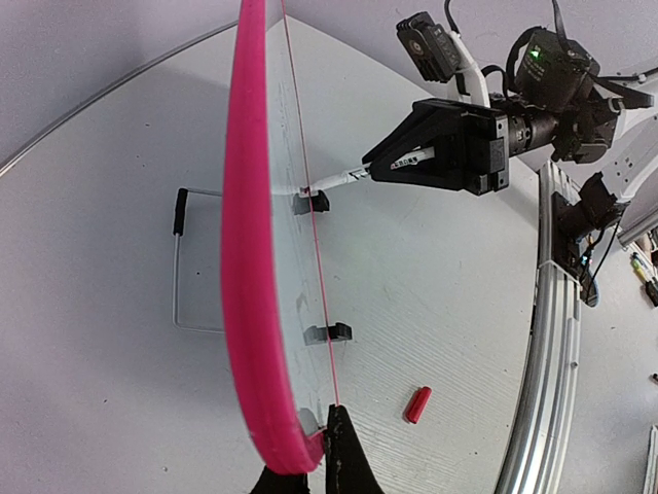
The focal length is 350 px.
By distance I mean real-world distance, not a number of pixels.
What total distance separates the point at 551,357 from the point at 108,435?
545mm

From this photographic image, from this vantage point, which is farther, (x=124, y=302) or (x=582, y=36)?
(x=582, y=36)

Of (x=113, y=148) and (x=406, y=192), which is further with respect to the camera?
(x=406, y=192)

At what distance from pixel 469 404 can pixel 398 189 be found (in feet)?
0.99

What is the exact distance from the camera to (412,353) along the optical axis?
36.4cm

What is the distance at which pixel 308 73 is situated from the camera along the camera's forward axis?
0.57m

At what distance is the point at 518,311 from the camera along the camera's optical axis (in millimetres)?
447

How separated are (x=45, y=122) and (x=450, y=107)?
49.7 cm

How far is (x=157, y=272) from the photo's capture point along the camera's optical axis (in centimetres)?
32.2

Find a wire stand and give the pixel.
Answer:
(180,212)

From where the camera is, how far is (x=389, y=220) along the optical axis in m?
0.45

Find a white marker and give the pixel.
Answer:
[339, 178]

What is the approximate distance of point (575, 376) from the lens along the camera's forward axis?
0.40 m

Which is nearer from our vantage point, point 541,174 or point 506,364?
point 506,364

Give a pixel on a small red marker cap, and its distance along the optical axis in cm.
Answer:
(416, 404), 32.9 cm

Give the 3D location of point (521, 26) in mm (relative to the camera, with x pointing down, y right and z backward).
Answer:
(-409, 385, -506)

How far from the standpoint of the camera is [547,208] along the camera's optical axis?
591 mm

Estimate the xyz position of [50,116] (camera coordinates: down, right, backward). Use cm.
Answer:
(-17.1, -37.2, -36.4)

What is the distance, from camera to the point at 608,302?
1.716 feet

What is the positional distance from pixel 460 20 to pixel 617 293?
652 millimetres
